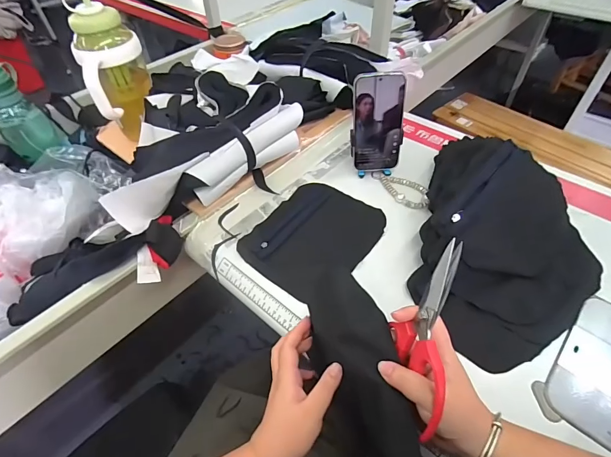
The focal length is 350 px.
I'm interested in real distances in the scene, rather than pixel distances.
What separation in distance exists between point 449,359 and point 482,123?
1.154m

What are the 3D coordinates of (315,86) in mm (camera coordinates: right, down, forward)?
(21, -304, 754)

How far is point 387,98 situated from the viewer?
54.8 centimetres

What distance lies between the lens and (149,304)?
0.629m

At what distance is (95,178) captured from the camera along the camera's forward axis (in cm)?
74.7

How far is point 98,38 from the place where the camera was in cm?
60.0

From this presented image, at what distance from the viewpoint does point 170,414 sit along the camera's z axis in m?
0.666

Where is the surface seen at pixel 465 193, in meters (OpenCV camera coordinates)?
(0.216, -0.047, 0.477)

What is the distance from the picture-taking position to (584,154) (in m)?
1.081

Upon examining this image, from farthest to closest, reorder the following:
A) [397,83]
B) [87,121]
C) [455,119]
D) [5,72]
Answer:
[455,119], [87,121], [5,72], [397,83]

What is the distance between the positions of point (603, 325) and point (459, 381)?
0.858ft

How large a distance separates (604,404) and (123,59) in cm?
83.1

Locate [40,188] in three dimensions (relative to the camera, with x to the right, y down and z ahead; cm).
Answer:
(-46.3, -7.0, 61.9)

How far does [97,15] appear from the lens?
0.581 m

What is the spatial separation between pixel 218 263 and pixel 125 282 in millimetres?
139

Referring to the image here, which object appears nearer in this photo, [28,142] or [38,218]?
[38,218]

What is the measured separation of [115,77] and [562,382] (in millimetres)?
817

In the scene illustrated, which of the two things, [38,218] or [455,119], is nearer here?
[38,218]

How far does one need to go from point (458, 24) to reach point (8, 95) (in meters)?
1.179

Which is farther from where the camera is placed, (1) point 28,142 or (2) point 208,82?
(1) point 28,142

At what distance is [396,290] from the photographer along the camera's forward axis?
0.477 m

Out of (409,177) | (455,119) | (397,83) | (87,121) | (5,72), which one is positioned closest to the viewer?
(397,83)

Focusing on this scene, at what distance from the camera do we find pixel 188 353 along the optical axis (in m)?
1.192
